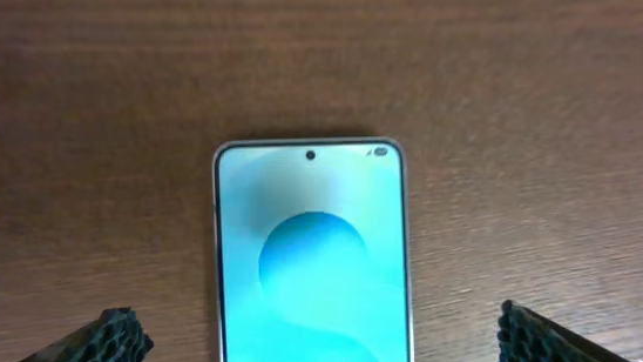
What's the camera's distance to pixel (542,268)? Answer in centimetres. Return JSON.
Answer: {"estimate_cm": 15.6}
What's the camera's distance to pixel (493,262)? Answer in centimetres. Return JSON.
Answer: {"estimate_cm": 15.4}
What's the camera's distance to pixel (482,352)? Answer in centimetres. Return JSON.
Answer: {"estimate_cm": 15.2}
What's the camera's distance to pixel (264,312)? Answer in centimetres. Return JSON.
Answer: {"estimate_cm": 13.8}
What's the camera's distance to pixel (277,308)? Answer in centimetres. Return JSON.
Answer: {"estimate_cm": 13.9}
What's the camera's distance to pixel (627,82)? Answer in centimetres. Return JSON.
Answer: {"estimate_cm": 16.6}
